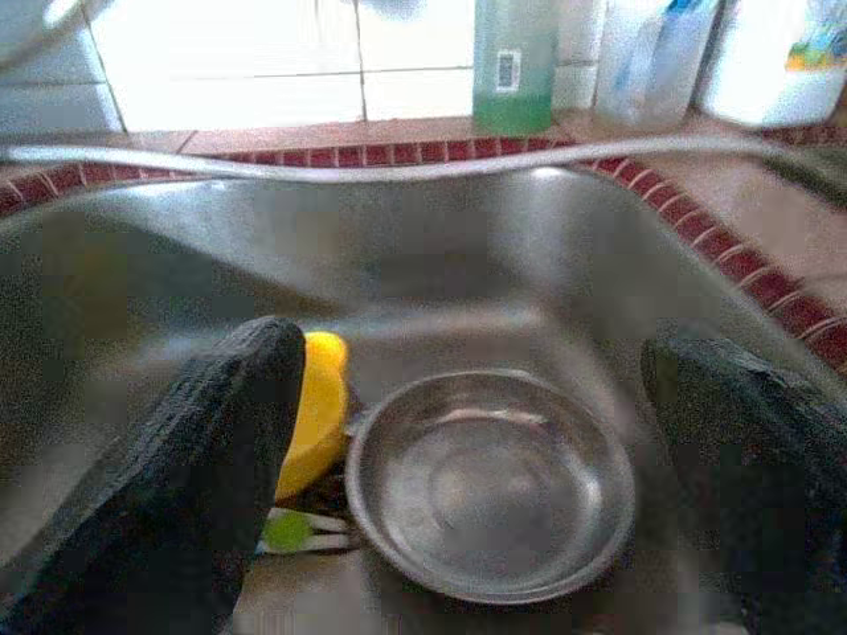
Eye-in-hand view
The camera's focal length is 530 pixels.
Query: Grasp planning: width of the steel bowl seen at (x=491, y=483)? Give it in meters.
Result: Probably around 0.15 m.
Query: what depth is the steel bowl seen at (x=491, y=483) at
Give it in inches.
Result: Looks like 12 in.
